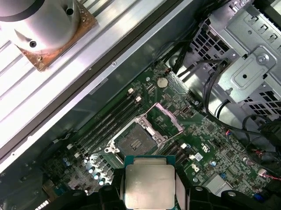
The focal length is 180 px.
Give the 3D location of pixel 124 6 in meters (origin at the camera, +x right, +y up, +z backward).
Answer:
(-0.033, 0.210, -0.362)

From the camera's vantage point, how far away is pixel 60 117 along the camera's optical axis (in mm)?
177

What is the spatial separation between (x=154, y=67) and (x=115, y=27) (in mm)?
124

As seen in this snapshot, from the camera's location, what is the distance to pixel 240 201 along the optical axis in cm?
9.7

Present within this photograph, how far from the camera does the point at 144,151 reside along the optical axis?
31.7 cm

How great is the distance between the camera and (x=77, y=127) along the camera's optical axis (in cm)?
32.1

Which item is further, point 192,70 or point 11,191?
point 192,70

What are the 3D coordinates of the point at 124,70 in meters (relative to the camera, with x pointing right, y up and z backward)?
(-0.020, 0.048, -0.227)

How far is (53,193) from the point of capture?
299mm

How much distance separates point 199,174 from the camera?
31.5 centimetres

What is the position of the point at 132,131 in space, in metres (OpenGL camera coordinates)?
(-0.012, -0.046, -0.320)

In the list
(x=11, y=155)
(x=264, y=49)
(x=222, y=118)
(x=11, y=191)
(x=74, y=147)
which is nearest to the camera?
(x=11, y=155)

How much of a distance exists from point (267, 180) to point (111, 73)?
1.109ft

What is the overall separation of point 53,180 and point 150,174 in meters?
0.23

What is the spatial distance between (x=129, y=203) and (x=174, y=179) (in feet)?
0.14

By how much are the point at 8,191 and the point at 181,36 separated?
0.35 meters

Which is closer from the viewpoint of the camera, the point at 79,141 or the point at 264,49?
the point at 264,49

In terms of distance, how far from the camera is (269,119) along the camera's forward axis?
305 millimetres

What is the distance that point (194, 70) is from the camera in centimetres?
34.3

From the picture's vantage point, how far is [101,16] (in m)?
0.36

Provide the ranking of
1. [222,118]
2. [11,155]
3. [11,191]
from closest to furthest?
[11,155], [11,191], [222,118]

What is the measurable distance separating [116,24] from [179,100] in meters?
0.20
